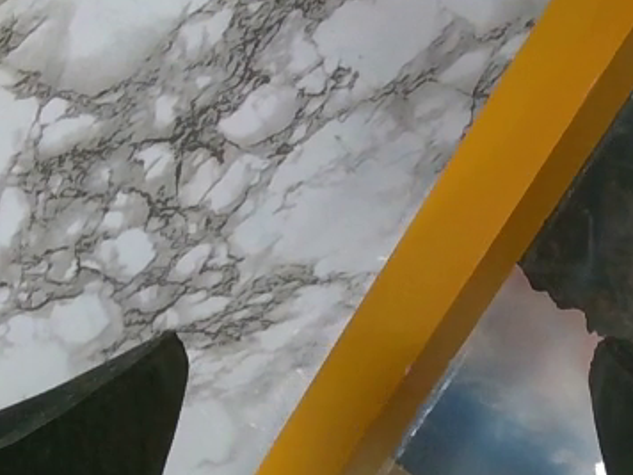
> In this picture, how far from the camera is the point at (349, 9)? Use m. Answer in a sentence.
The distance from the camera to the point at (349, 9) is 0.313 metres.
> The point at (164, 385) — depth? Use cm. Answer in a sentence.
The estimated depth of the point at (164, 385) from the camera is 14.0 centimetres.
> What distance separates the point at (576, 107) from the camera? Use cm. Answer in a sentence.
From the lens, the point at (576, 107) is about 14.8 centimetres away.
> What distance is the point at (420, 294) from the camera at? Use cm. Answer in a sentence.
The distance between the lens and the point at (420, 294) is 16.5 centimetres.
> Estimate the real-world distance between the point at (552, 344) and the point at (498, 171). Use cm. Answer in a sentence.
Going straight from the point at (552, 344) to the point at (498, 171) covers 14.9 centimetres.
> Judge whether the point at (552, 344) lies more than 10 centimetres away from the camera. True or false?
True.
